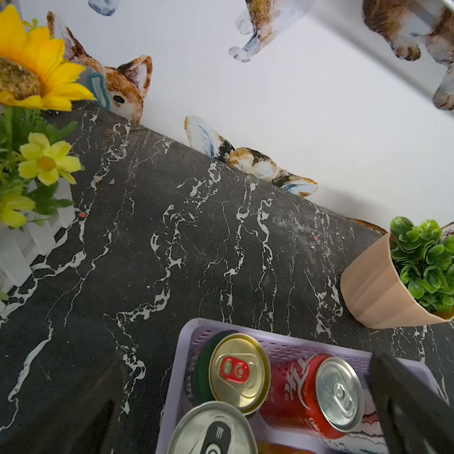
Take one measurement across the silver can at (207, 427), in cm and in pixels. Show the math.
Real span ≈ 4.8 cm
Edges: (175, 427), (249, 427)
Span in the image = 249 - 175 = 74 px
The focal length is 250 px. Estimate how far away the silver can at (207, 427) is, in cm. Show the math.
Depth = focal length × real span / span in the image = 250 × 4.8 / 74 = 16.2 cm
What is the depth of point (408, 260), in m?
0.355
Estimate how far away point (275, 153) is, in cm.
49.0
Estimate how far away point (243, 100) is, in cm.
42.0
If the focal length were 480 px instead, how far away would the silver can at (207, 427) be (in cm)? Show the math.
Depth = focal length × real span / span in the image = 480 × 4.8 / 74 = 31.1 cm
